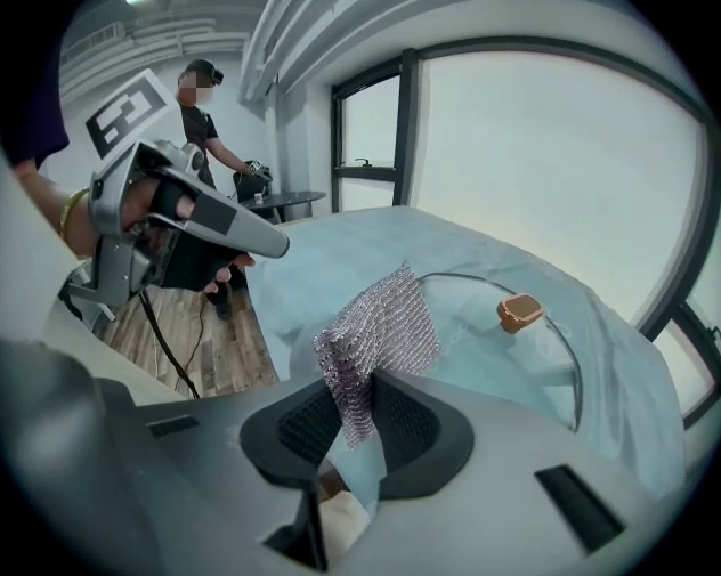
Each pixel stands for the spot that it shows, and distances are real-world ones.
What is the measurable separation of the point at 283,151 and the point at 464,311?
257.8 centimetres

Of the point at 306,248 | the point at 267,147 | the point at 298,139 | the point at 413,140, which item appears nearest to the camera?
the point at 306,248

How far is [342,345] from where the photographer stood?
0.084 meters

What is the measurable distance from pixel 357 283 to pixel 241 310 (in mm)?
1346

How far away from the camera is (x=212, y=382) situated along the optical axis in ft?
2.453

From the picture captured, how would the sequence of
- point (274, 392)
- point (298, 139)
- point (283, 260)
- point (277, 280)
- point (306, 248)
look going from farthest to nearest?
point (298, 139)
point (306, 248)
point (283, 260)
point (277, 280)
point (274, 392)

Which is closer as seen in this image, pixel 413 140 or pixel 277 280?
pixel 277 280

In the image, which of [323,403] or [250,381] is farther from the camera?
[250,381]

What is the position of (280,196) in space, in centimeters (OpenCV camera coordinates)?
(-72.4, -82.2, 136.5)

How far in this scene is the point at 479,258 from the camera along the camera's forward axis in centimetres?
38.7

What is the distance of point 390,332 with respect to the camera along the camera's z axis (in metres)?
0.121

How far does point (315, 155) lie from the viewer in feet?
4.683

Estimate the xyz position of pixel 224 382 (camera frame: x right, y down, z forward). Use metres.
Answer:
(-0.780, 0.545, 0.764)

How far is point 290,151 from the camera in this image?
1.630 m

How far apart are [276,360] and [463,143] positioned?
1233mm

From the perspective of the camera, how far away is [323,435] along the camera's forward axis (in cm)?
7.8

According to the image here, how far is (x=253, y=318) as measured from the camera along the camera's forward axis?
116.0cm

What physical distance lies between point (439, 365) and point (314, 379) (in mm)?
144

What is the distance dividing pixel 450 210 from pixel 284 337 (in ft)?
3.732

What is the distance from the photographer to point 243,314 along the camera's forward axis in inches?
47.01

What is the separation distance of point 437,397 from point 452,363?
13.5 centimetres

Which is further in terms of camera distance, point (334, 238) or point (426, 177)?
point (426, 177)

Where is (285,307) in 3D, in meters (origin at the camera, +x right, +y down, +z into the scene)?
(-0.109, 0.029, 0.240)
